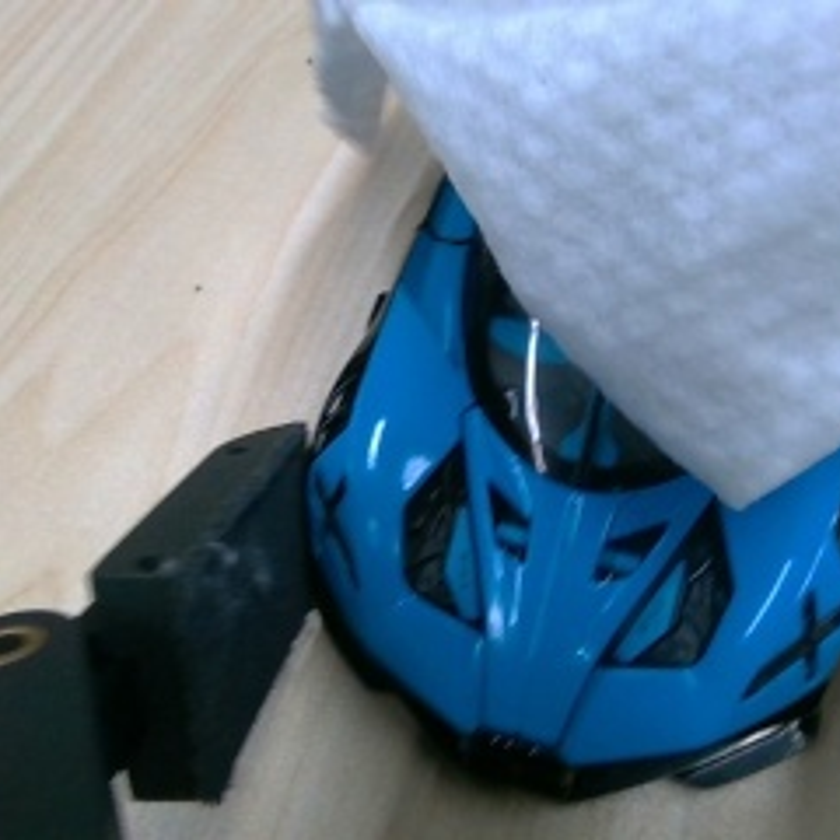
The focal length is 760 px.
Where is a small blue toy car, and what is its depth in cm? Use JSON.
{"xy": [603, 621], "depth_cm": 7.5}
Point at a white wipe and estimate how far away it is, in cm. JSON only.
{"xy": [743, 166], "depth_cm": 6.3}
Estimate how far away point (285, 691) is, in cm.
10.4
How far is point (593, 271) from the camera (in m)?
0.061
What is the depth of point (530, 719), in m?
0.075
